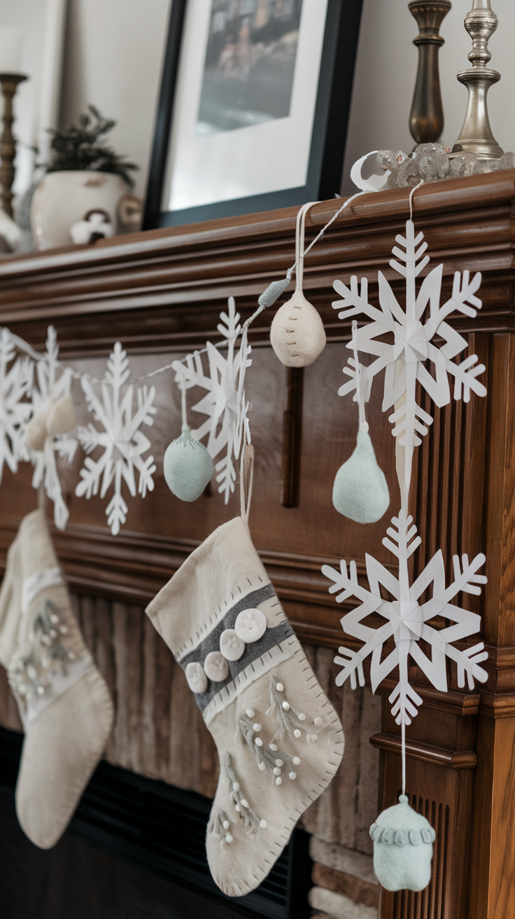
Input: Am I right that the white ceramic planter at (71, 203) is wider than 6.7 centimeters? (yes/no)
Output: Yes.
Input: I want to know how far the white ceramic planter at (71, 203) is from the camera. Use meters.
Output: The white ceramic planter at (71, 203) is at a depth of 1.758 meters.
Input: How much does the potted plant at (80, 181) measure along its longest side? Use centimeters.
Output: In real life, the potted plant at (80, 181) is about 20.0 centimeters long.
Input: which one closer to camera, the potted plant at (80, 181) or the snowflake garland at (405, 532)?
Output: Between the potted plant at (80, 181) and the snowflake garland at (405, 532), the one more in the foreground is the snowflake garland.
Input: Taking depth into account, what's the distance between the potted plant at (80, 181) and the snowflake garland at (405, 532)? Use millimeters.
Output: The segment joining the potted plant at (80, 181) and the snowflake garland at (405, 532) has a length of 790 millimeters.
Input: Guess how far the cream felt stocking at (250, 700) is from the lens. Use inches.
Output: In this image, the depth of the cream felt stocking at (250, 700) is roughly 53.3 inches.
